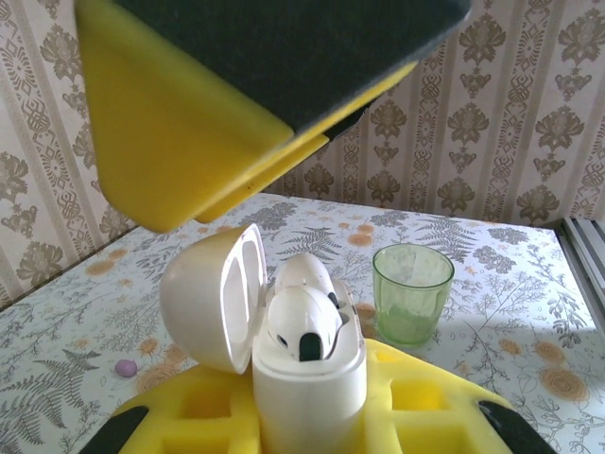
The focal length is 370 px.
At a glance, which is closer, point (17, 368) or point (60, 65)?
point (17, 368)

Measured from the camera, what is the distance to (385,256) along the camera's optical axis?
40.7cm

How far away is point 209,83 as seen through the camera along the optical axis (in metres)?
0.050

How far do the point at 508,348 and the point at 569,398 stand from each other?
0.223ft

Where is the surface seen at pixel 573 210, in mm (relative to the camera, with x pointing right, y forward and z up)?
(474, 645, 30)

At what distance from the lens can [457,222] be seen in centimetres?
65.4

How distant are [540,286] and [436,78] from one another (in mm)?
376

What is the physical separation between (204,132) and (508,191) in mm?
731

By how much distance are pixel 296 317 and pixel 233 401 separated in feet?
0.060

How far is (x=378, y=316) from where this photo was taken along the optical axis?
40.2 centimetres

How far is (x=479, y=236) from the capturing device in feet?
1.993

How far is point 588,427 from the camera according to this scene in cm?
31.7

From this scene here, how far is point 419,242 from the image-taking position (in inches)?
23.53

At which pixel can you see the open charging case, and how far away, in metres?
(306, 382), 0.056 metres

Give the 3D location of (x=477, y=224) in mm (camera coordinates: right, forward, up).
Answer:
(302, 644, 5)

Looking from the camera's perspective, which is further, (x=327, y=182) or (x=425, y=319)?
(x=327, y=182)

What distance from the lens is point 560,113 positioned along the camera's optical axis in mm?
590

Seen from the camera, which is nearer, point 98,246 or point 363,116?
point 98,246

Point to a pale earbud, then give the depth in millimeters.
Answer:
[301, 328], 64 millimeters
